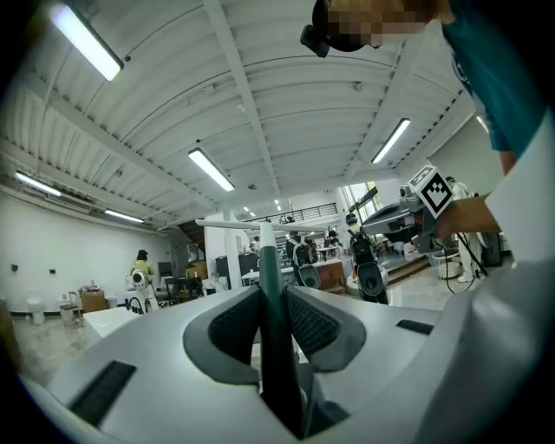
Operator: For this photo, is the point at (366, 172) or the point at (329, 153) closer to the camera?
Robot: the point at (329, 153)
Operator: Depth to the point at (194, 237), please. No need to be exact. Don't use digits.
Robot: four hundred forty-one centimetres
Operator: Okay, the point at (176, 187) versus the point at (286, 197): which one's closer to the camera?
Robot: the point at (176, 187)
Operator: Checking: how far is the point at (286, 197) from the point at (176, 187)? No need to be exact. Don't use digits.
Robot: two hundred sixty-nine centimetres
